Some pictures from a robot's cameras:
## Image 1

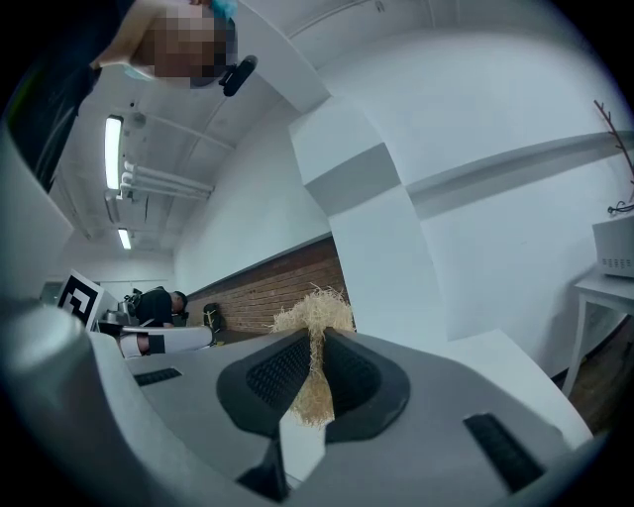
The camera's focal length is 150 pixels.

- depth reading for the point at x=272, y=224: 108.5 cm
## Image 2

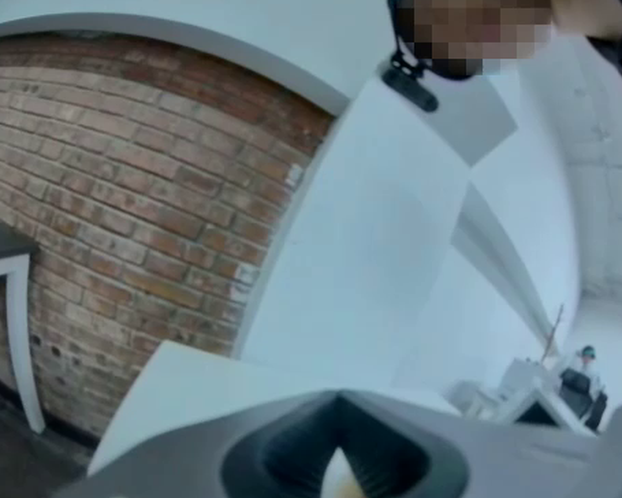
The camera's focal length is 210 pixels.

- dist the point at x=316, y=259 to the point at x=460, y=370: 120.5 cm
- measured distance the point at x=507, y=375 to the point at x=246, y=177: 157.8 cm
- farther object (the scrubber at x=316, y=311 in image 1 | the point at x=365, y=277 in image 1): the point at x=365, y=277 in image 1
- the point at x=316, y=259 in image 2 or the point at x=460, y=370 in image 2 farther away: the point at x=460, y=370 in image 2
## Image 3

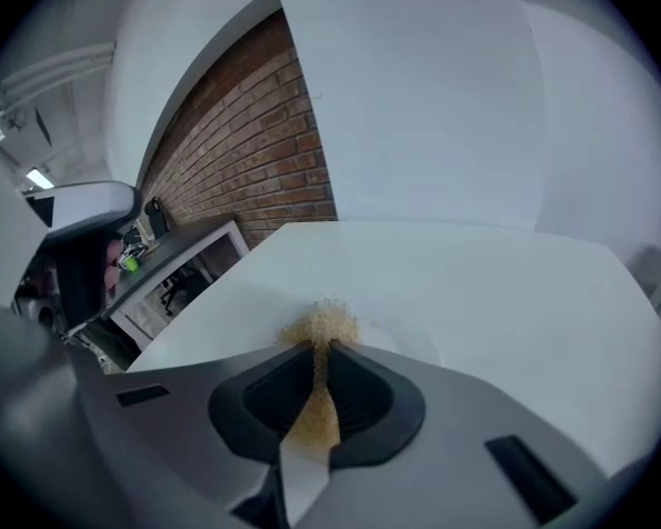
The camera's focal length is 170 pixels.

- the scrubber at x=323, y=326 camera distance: 10.5 cm
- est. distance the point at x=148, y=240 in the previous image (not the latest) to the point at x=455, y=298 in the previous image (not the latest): 117.7 cm
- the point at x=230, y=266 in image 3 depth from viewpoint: 125.5 cm
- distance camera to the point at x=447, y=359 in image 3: 11.8 cm
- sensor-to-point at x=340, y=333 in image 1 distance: 9.5 cm
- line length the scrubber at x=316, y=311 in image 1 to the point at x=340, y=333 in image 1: 2.3 cm
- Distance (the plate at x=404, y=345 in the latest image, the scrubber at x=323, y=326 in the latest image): 8.7 cm
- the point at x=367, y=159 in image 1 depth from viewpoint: 54.9 cm
